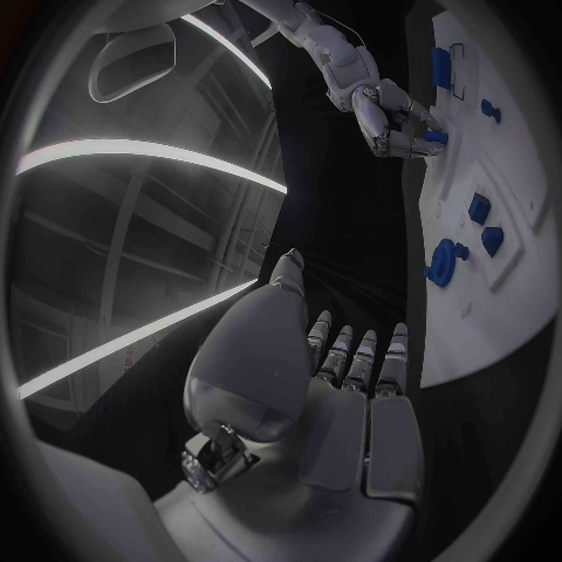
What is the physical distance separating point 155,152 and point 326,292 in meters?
1.804

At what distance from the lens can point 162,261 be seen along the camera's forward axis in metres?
1.901

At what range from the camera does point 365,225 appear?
1.279 meters

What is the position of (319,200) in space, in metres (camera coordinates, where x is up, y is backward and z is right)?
(0.731, -1.686, 0.404)

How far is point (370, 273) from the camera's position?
3.635 ft

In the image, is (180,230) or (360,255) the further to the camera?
(180,230)

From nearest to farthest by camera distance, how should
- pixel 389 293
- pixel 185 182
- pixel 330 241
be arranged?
pixel 389 293
pixel 330 241
pixel 185 182

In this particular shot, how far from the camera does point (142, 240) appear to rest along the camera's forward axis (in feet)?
5.309

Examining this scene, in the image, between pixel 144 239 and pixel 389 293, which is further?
pixel 144 239

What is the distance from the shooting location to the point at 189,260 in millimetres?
2229

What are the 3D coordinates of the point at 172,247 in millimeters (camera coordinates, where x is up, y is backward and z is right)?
(399, -1984, -1610)

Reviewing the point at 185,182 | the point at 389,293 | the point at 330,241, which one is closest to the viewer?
the point at 389,293

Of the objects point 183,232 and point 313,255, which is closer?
point 313,255

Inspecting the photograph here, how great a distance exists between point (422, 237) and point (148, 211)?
2.486 m

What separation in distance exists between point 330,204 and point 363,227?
0.450 m

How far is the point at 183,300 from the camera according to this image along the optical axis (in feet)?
7.634

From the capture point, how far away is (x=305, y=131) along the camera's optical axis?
122.4 cm

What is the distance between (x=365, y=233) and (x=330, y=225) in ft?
1.181

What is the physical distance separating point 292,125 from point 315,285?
1.234 metres

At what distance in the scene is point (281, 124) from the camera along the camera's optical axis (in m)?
1.309

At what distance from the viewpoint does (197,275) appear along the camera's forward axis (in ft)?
7.841

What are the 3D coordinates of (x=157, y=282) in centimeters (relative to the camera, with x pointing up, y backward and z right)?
(-1.2, -195.6, -188.0)

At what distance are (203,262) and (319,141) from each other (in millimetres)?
2176
